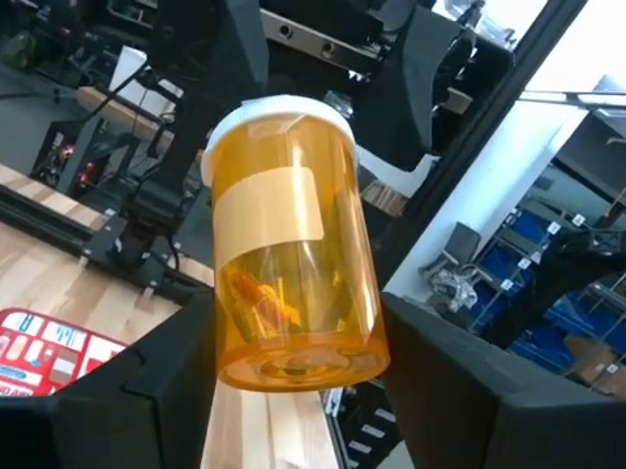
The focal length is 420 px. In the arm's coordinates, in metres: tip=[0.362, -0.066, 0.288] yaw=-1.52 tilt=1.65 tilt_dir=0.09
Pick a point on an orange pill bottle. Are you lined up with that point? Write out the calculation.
Orange pill bottle: pixel (291, 254)
Where the gripper would land if it went straight down: (301, 312)
Offset right in the image ≈ -0.013 m
Offset up in the image ≈ -0.012 m (as if seen from straight overhead; perspective puts the point's pixel above the landing spot)
Image right, in the arm's axes = (cos(yaw), sin(yaw)) = (cos(-1.52), sin(-1.52)) = (0.051, -0.999)
Image up, in the arm's axes = (-sin(yaw), cos(yaw)) = (0.999, 0.051)
Move = offset right × image right + offset up × image up = -0.013 × (0.051, -0.999) + (-0.012) × (0.999, 0.051) = (-0.013, 0.012) m
Target = tip + move = (0.362, -0.066) + (-0.013, 0.012) = (0.349, -0.054) m
Distance to move = √((-0.013)² + 0.012²) = 0.018 m
Lined up (within 0.02 m)? 0.018 < 0.02, so yes
